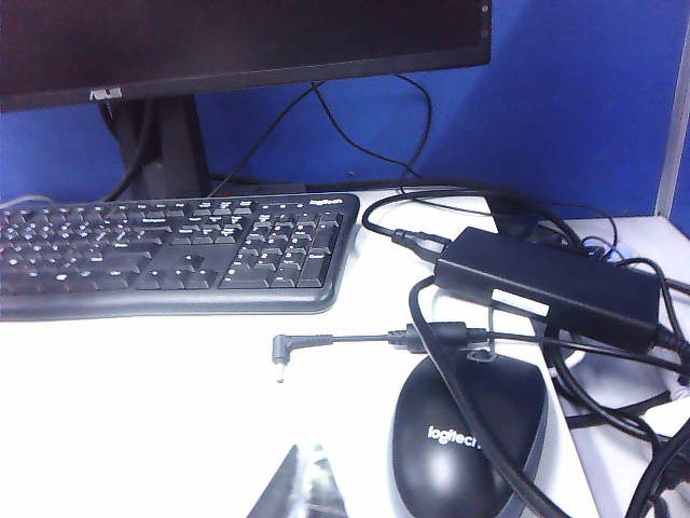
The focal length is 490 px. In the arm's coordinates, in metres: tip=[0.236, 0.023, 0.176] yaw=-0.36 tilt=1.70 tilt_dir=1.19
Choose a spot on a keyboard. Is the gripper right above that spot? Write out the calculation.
Keyboard: at (248, 254)
Where the gripper would land: below the image
Offset right in the image ≈ -0.084 m
Offset up in the image ≈ 0.272 m
Image right, in the arm's axes = (cos(yaw), sin(yaw)) = (cos(-0.36), sin(-0.36)) = (0.936, -0.352)
Image up, in the arm's axes = (-sin(yaw), cos(yaw)) = (0.352, 0.936)
Move = offset right · image right + offset up · image up = -0.084 · (0.936, -0.352) + 0.272 · (0.352, 0.936) = (0.017, 0.284) m
Target = tip + move = (0.236, 0.023) + (0.017, 0.284) = (0.253, 0.307) m
Distance to move = √(0.017² + 0.284²) = 0.285 m
Lined up (within 0.02 m)? 0.285 ≥ 0.02, so no
